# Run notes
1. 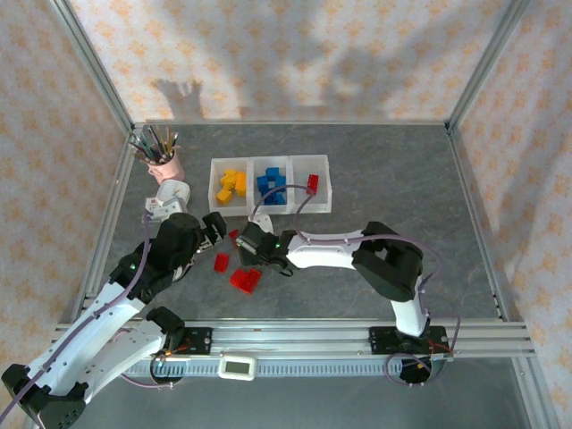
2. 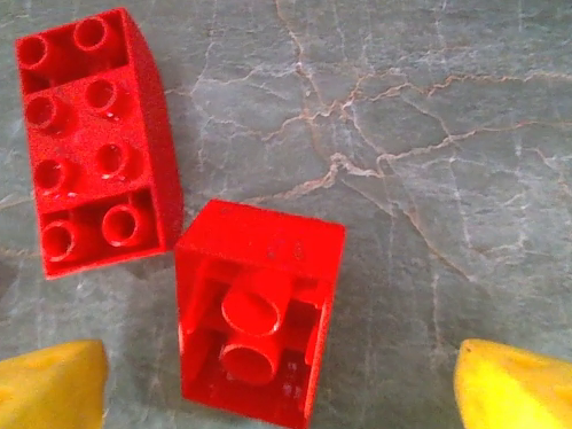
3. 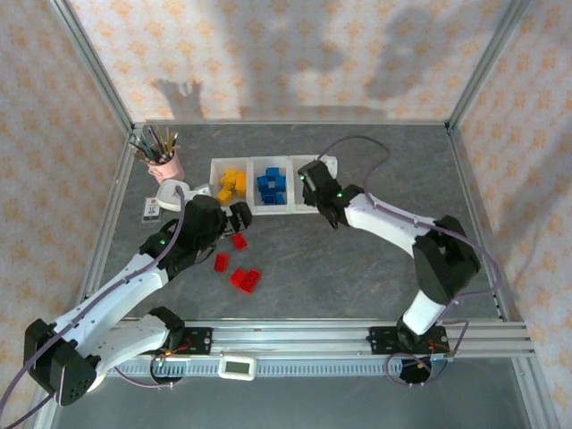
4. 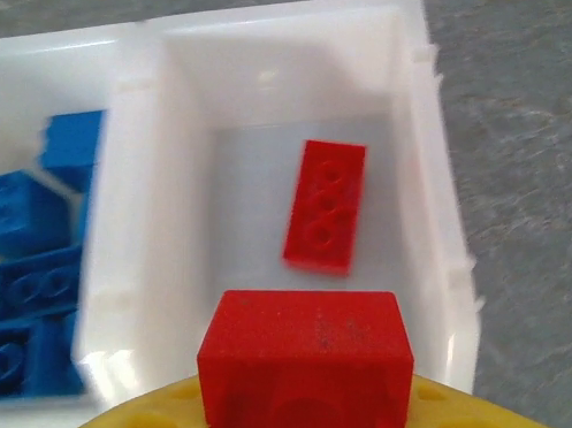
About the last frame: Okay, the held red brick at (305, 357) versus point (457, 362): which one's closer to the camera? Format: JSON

{"value": "held red brick at (305, 357)"}

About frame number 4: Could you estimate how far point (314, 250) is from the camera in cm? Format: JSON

{"value_cm": 21.0}

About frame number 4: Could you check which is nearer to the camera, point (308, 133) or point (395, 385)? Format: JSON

{"value": "point (395, 385)"}

